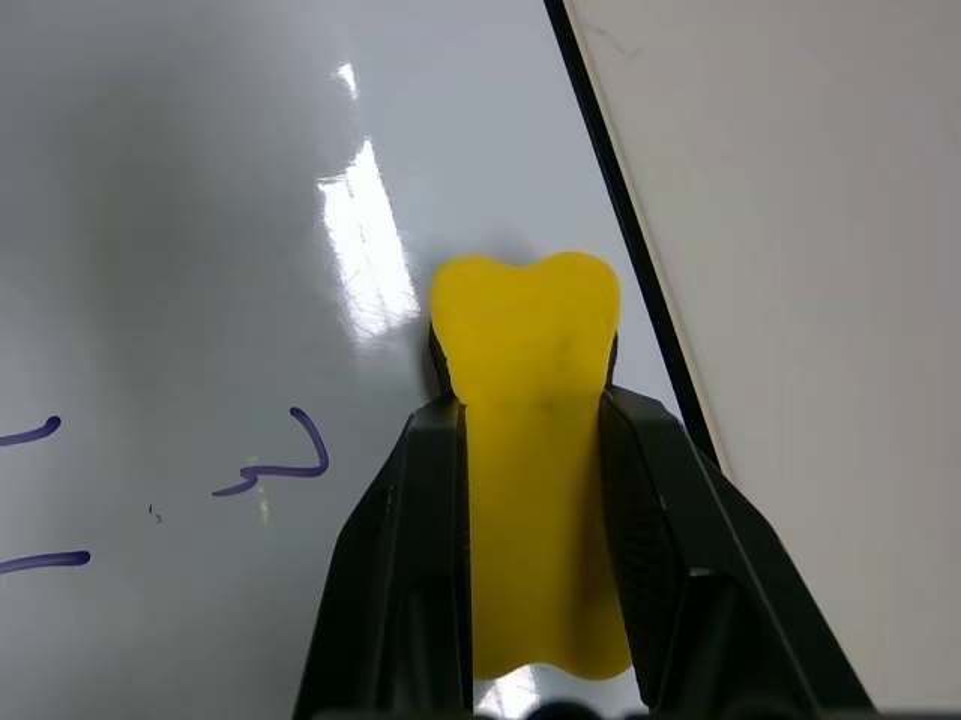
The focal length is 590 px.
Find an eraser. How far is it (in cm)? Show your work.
Position in the image: (530, 450)
Opposite edges: (525, 265), (535, 661)
Size in the image = √((535 − 525)² + (661 − 265)²) = 396 px
Physical size ≈ 6.4 cm
Depth = focal length × physical size ÷ size in the image = 590 × 6.4 ÷ 396 = 9.5 cm
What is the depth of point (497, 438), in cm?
9.3
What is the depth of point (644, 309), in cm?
12.1
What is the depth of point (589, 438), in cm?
9.4
